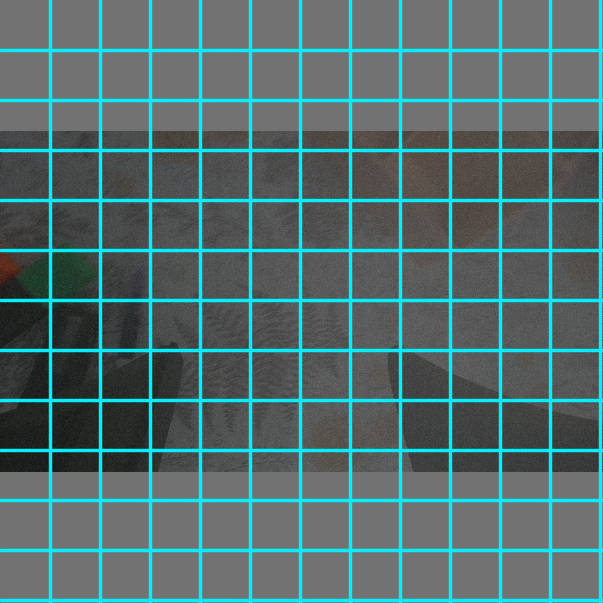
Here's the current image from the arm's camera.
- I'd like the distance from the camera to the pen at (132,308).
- 21.8 cm.
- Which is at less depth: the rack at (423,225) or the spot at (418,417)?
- The spot at (418,417).
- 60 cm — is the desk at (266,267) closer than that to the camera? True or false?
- True.
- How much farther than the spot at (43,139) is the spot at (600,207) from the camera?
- 14.4 cm.
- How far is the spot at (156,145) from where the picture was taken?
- 23.7 cm.
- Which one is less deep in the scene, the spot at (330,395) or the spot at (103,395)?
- The spot at (103,395).
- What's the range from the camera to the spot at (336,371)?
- 25.4 cm.
